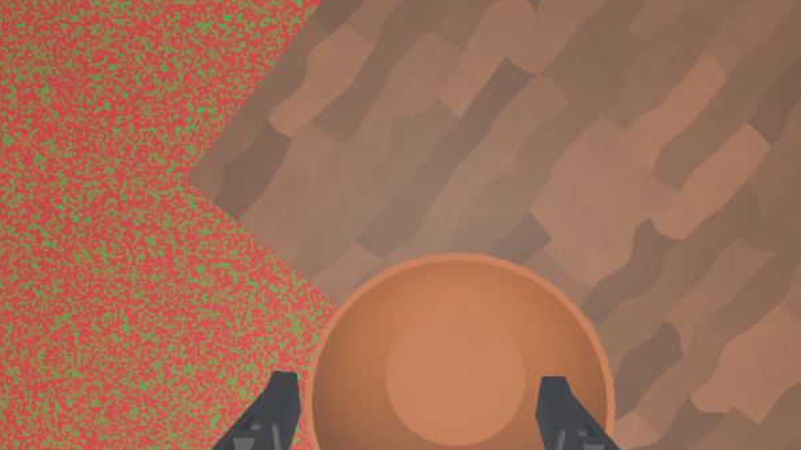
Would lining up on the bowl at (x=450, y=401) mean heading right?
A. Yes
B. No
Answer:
A
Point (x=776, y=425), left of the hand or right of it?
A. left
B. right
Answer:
B
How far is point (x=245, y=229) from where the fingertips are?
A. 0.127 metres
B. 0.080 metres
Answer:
A
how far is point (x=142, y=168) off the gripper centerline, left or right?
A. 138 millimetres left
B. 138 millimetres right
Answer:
A
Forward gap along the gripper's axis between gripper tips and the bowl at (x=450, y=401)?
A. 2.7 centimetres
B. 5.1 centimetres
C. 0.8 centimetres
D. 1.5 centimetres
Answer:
B
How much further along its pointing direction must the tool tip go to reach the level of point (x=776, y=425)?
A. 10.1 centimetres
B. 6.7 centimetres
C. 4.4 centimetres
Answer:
C
